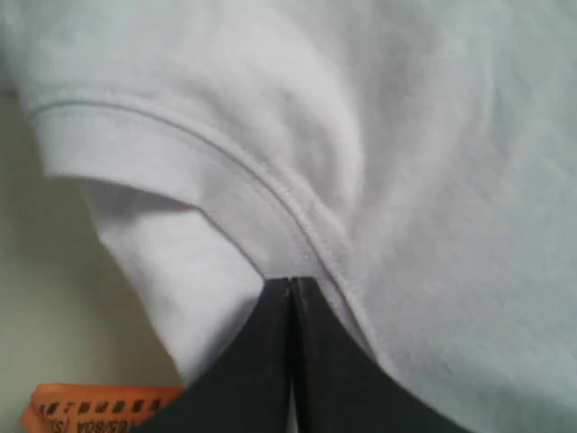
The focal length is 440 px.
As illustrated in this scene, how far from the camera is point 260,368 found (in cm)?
7.6

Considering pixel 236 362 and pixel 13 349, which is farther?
pixel 13 349

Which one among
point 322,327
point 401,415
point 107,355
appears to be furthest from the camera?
point 107,355

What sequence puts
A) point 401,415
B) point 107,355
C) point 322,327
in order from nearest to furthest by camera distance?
1. point 401,415
2. point 322,327
3. point 107,355

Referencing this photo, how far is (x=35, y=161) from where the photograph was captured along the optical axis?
13.4 cm

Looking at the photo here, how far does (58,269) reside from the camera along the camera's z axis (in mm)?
131

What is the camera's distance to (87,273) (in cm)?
13.0

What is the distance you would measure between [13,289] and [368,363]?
10.9 centimetres

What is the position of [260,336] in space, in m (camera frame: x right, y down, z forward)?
(-0.005, 0.027, 0.087)

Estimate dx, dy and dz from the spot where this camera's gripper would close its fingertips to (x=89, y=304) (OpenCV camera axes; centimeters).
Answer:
(-5.8, -0.1, 0.9)

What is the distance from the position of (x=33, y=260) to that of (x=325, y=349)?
96 millimetres

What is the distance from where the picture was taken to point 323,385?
0.070 meters

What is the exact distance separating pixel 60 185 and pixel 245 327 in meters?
0.078

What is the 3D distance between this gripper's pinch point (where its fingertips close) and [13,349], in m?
0.084

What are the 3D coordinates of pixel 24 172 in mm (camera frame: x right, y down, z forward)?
(-78, -7, 133)

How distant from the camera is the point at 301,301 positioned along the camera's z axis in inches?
4.00

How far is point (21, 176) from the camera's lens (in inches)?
5.25

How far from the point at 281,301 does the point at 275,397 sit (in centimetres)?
3.5

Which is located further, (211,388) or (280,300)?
(280,300)

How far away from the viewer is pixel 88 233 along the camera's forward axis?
0.131 meters

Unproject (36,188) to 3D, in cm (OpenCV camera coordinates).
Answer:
(-7.4, -0.2, 13.3)

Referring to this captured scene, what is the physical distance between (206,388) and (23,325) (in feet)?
0.292

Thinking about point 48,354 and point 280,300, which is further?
point 48,354

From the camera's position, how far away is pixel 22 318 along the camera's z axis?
0.131 meters

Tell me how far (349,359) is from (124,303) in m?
0.075
